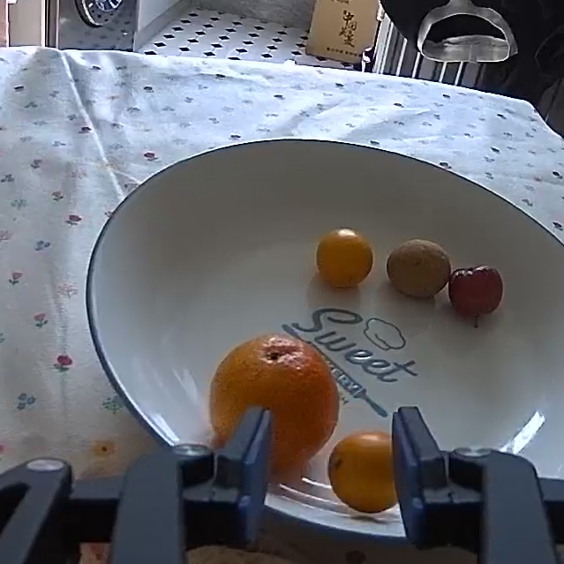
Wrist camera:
In this photo, of the white plate and the cardboard box, the one closer to the camera is the white plate.
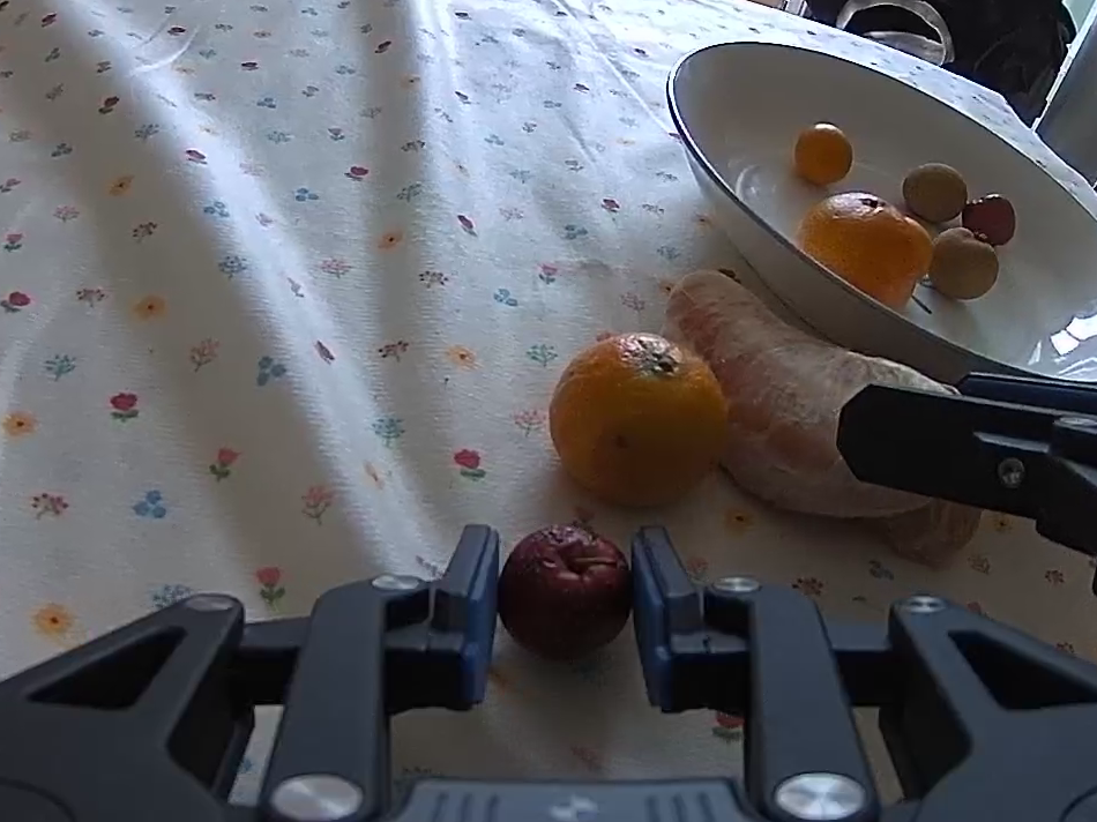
In this photo, of the white plate and the dark red apple at (x=562, y=602), the one closer to the camera is the dark red apple.
